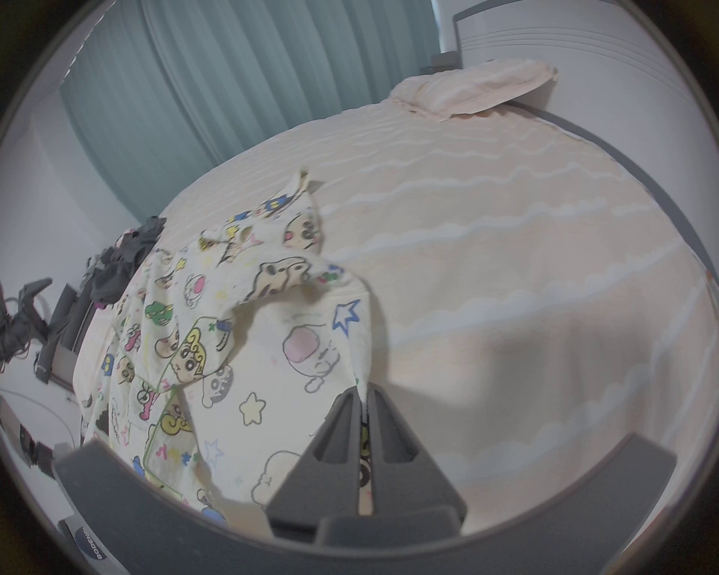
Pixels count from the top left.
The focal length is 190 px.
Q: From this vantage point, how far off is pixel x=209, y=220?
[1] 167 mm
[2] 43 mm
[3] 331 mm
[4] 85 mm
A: [3]
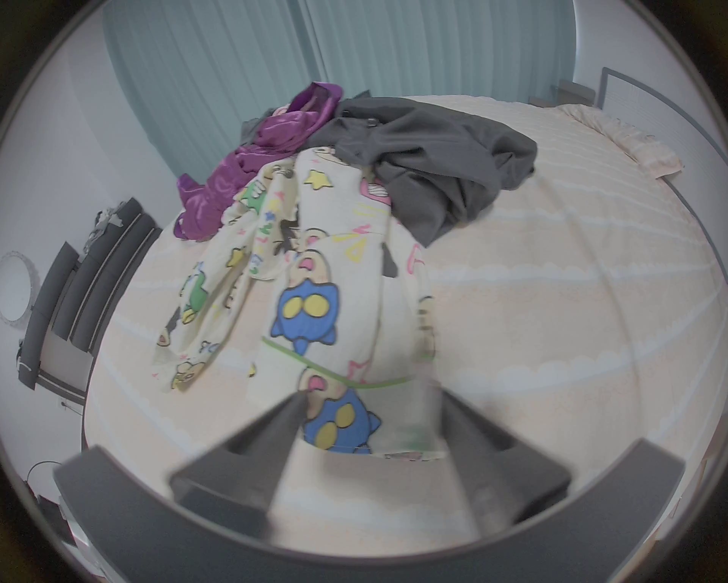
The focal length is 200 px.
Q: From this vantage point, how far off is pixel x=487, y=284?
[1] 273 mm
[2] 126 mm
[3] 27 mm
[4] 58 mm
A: [2]
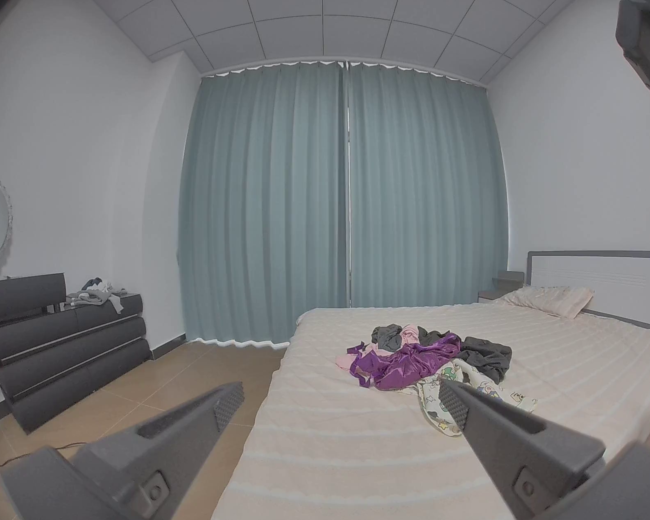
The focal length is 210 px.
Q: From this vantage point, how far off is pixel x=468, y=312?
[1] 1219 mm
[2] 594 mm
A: [1]
